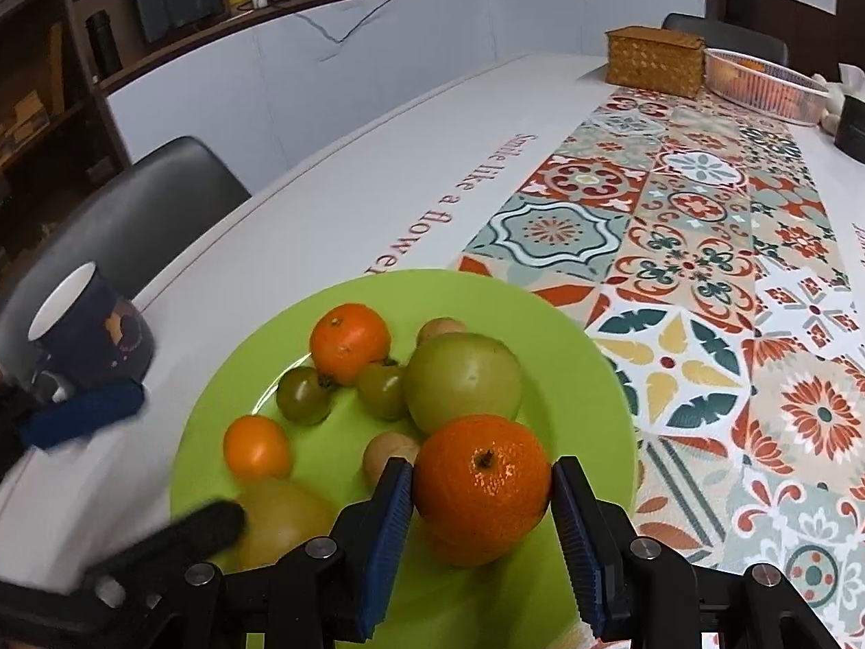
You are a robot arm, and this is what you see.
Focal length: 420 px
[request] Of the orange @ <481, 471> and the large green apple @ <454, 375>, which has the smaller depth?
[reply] orange
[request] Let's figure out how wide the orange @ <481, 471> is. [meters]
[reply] 0.039
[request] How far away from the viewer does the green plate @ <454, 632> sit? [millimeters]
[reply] 125
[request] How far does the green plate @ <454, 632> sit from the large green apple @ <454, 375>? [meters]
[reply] 0.095
